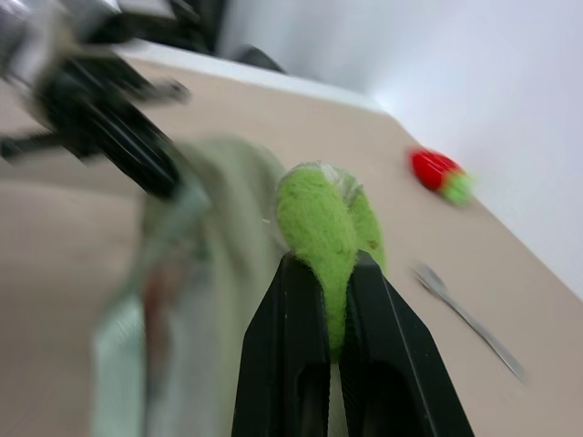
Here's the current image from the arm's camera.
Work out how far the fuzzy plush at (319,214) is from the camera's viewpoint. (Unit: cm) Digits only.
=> 8.1
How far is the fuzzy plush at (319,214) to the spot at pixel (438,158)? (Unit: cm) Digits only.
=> 61.7
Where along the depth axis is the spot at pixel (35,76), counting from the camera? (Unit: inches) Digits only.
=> 7.6
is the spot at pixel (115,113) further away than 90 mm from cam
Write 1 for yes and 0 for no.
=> 1
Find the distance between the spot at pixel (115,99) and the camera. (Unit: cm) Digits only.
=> 20.2
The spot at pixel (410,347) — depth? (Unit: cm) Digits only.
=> 6.3
